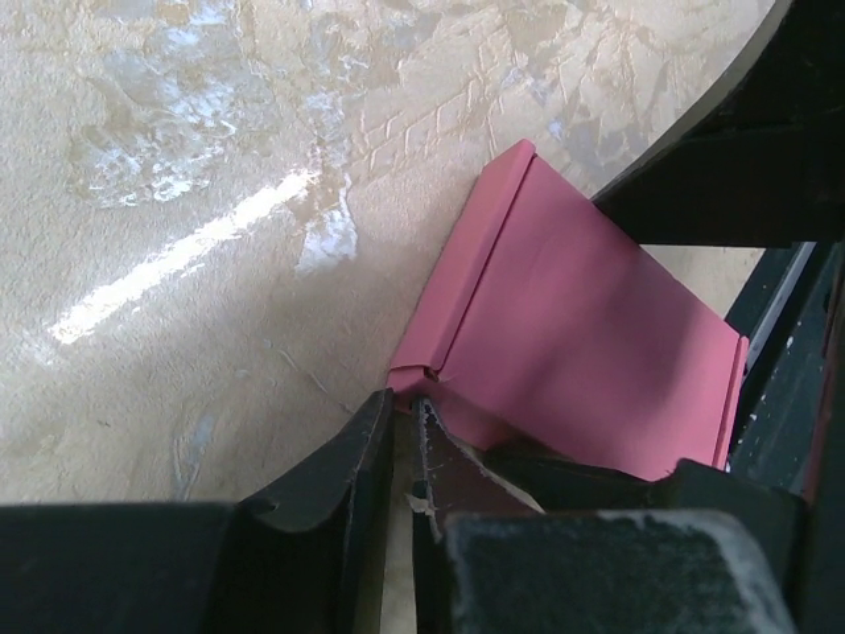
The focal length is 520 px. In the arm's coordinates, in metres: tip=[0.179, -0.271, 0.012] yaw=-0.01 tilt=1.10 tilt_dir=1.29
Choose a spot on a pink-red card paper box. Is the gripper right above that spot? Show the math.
Pink-red card paper box: pixel (552, 333)
Where the gripper would land: (402, 406)
Offset right in the image ≈ 0.042 m
Offset up in the image ≈ 0.022 m
Image right, in the arm's axes = (cos(yaw), sin(yaw)) = (cos(-0.01), sin(-0.01)) = (1.000, -0.010)
Image up, in the arm's axes = (-sin(yaw), cos(yaw)) = (0.010, 1.000)
Move = offset right × image right + offset up × image up = 0.042 × (1.000, -0.010) + 0.022 × (0.010, 1.000) = (0.042, 0.022) m
Target = tip + move = (0.179, -0.271) + (0.042, 0.022) = (0.221, -0.249) m
Distance to move = √(0.042² + 0.022²) = 0.047 m
Lined up (within 0.02 m)? 0.047 ≥ 0.02, so no
